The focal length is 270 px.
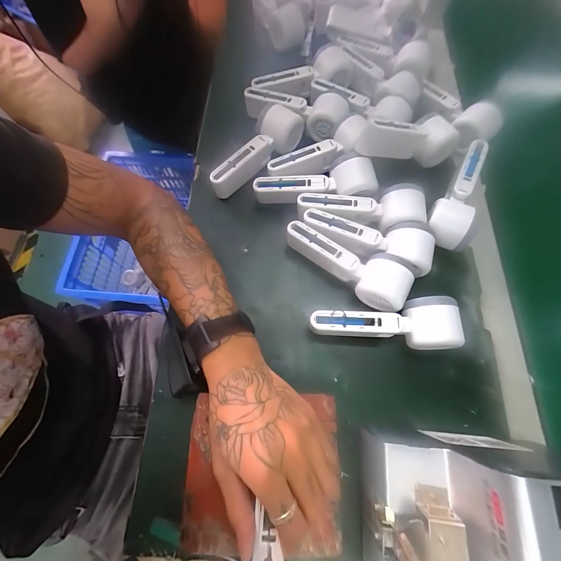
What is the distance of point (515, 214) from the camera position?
1.985 ft

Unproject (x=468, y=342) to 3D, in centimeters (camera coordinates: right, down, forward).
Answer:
(22.5, 7.4, 32.5)

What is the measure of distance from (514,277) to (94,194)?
88.4 cm

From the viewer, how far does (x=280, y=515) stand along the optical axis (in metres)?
0.19

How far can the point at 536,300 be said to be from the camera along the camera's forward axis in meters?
0.69

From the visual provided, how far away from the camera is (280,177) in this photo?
0.37m

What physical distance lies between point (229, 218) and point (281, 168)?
9.9cm

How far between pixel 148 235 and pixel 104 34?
0.52 m

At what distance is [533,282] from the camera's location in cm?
67.5

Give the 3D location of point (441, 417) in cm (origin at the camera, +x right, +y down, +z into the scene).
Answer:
(18.4, 15.6, 31.0)

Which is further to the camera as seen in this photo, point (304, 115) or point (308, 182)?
point (304, 115)

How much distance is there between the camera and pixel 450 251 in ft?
1.17

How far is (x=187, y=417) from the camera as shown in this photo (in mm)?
311

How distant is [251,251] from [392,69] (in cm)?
39.3

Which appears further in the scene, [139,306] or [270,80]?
[139,306]

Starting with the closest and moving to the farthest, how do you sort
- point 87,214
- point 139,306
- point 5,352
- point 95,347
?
point 5,352 → point 87,214 → point 95,347 → point 139,306

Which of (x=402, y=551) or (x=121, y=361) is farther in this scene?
(x=121, y=361)

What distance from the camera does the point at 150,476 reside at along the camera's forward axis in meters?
0.30

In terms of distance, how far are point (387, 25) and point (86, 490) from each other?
2.739ft

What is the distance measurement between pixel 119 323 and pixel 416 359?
18.50 inches

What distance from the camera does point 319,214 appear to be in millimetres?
352

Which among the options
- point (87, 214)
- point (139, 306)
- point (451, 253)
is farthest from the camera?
point (139, 306)

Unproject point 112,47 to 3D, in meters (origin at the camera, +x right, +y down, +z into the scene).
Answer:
(-0.340, -0.471, 0.549)
